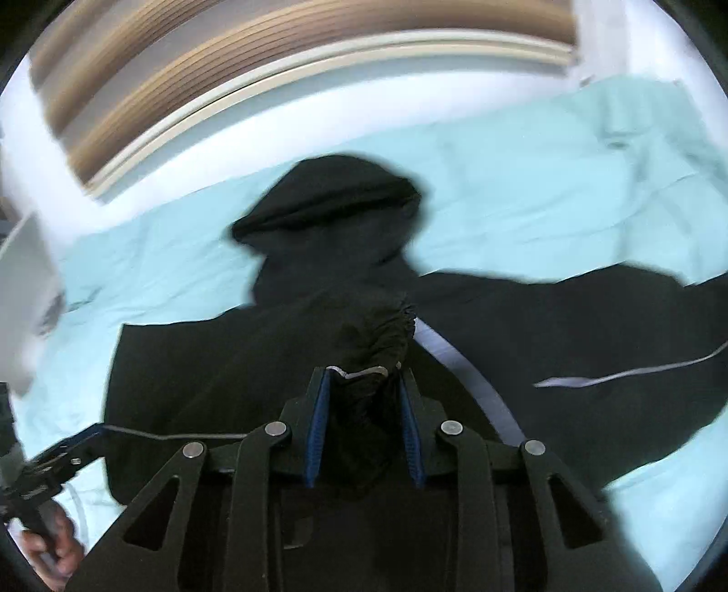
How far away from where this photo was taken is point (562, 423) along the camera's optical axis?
0.621 feet

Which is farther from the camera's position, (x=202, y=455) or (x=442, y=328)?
(x=442, y=328)

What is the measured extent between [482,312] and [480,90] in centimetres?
58.1

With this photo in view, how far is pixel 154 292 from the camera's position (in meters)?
0.433

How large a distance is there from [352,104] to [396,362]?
608 mm

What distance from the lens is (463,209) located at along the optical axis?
39.0 centimetres

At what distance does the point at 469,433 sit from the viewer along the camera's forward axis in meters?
0.073

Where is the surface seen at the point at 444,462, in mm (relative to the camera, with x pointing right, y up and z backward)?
(23, -44, -66)

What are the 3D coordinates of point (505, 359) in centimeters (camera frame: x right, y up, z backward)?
(14.4, -5.5, -24.7)

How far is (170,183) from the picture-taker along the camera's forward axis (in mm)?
560

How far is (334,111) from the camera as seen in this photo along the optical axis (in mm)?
515

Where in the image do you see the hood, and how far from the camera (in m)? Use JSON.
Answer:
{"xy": [328, 205], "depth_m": 0.373}

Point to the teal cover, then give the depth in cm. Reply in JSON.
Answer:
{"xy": [546, 182], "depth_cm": 35.0}

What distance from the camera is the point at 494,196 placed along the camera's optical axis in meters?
0.379

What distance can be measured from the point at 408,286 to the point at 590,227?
31.0 cm

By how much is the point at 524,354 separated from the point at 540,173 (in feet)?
1.048

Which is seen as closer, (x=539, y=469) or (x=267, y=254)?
(x=539, y=469)

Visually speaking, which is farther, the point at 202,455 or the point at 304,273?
the point at 304,273

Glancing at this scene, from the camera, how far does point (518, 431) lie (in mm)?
204
